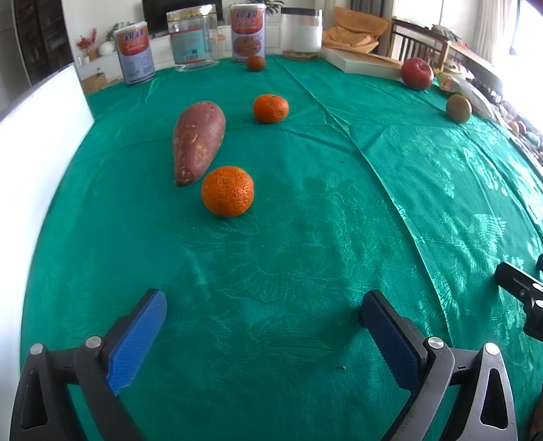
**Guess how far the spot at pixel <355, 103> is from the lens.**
Approx. 0.256 metres

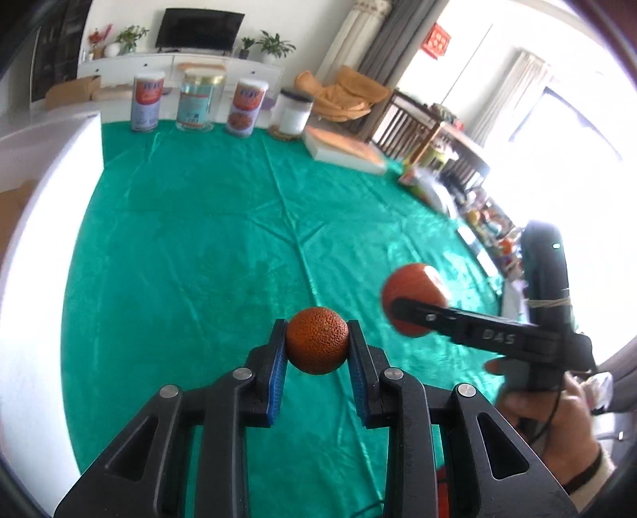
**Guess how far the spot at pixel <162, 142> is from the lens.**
Approx. 0.349 metres

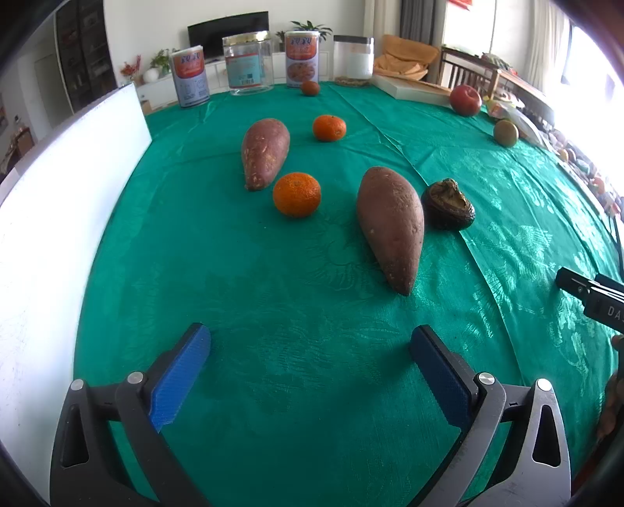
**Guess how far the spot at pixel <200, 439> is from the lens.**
Approx. 0.079 metres

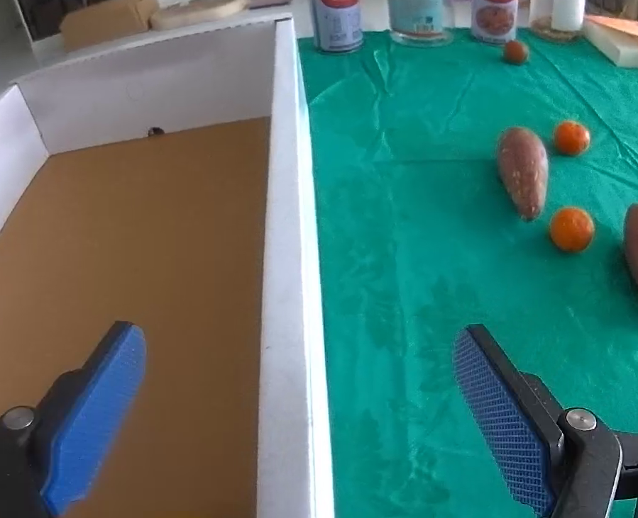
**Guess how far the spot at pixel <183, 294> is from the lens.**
Approx. 0.274 metres

